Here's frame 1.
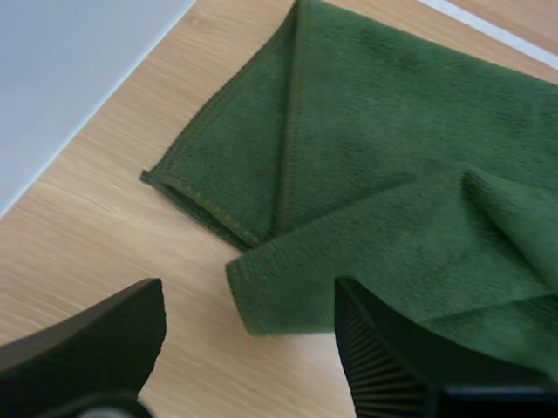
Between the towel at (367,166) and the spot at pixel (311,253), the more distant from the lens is the towel at (367,166).
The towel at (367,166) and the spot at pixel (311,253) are 2.3 in apart.
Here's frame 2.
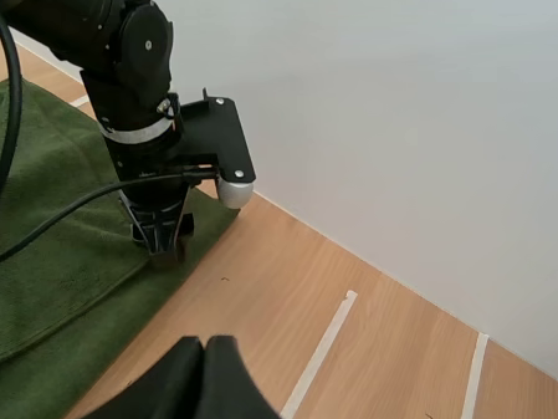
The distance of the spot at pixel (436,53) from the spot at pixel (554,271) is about 10.2 in.
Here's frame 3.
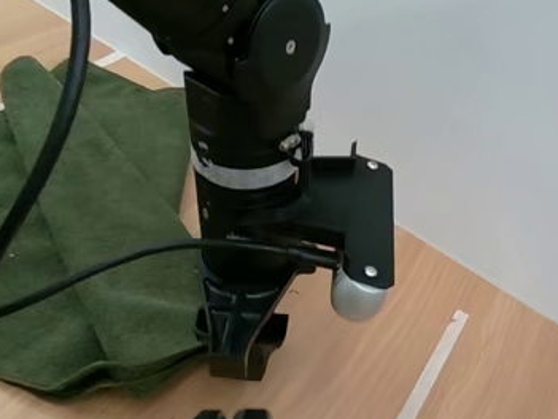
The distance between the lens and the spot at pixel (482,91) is 19.4 in.
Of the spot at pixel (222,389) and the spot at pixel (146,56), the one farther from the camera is the spot at pixel (146,56).
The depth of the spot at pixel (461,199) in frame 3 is 21.7 in.
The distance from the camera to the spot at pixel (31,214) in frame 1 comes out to 6.4 in.
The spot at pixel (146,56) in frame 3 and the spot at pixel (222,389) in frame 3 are 15.6 in apart.
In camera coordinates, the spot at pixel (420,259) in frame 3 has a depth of 22.6 in.
